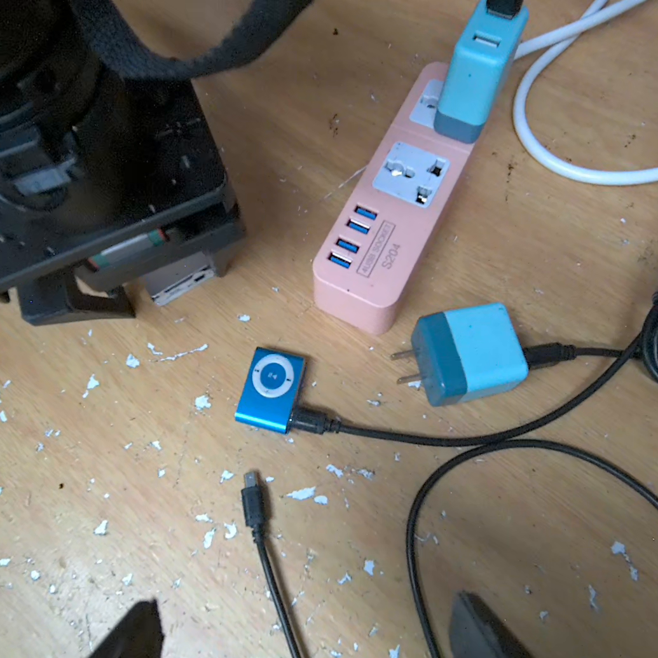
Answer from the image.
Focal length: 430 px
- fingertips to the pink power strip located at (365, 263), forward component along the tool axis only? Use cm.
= 16.2
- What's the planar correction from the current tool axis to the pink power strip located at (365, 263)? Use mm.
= 35 to the right, then 38 up
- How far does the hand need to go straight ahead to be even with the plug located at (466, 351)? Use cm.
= 12.9
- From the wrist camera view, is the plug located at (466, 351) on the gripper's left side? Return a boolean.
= False
